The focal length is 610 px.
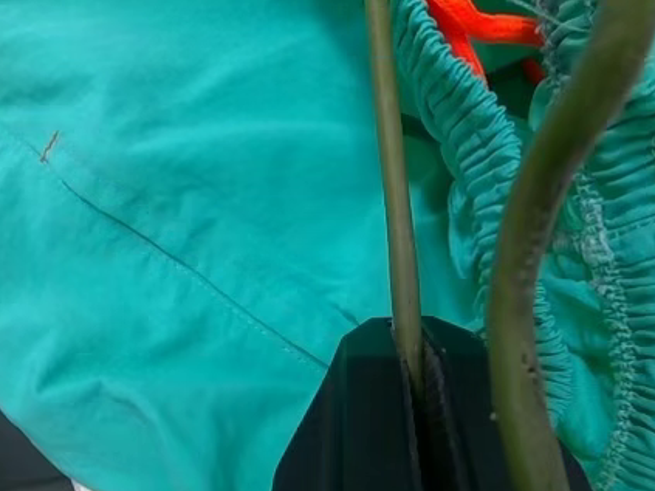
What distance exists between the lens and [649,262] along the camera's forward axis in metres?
0.108

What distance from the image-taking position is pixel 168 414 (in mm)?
148

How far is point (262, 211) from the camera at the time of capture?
16.9 centimetres

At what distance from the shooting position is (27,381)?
0.149 meters

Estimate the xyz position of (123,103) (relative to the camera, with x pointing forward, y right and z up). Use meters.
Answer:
(0.172, -0.057, 0.040)

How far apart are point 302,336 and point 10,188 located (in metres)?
0.088

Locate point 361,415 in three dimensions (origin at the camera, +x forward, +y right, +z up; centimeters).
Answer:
(6.6, 0.4, -1.9)

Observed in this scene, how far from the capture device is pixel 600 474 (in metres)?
0.109

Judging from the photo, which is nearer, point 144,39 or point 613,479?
point 613,479

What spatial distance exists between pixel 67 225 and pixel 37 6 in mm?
67

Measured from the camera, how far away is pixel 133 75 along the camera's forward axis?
17.5cm

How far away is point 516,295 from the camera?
0.184 feet

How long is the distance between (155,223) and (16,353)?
48mm

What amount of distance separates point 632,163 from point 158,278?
115 millimetres

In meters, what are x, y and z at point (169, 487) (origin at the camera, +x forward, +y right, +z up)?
(0.146, -0.038, -0.059)

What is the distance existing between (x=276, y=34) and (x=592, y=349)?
126mm

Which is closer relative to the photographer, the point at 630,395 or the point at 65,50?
the point at 630,395

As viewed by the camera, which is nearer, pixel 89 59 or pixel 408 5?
pixel 408 5

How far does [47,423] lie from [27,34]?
108mm

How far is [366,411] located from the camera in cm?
6.6

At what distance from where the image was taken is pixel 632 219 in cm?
11.1
